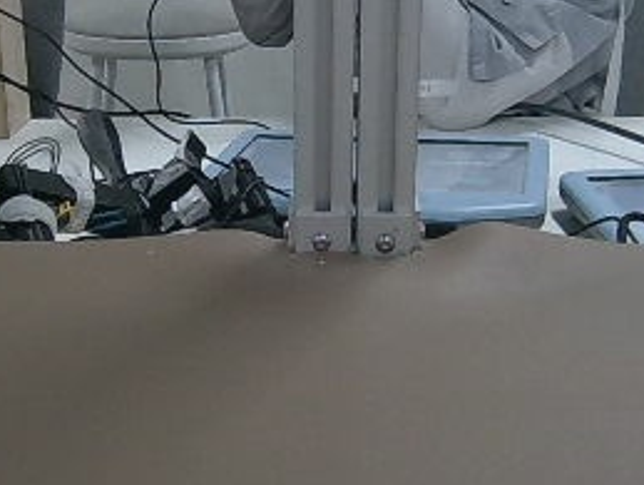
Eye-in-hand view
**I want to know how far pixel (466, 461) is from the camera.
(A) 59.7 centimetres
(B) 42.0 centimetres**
(B)

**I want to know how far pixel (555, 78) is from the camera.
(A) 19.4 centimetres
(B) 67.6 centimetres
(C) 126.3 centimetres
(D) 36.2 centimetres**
(C)

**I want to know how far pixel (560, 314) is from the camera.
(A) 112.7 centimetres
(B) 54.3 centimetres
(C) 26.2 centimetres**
(B)

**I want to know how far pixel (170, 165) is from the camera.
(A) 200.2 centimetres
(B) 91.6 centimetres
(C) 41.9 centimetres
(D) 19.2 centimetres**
(B)

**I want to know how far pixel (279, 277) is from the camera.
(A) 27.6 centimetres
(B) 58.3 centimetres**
(B)

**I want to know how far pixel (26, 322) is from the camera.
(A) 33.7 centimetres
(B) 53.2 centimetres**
(B)

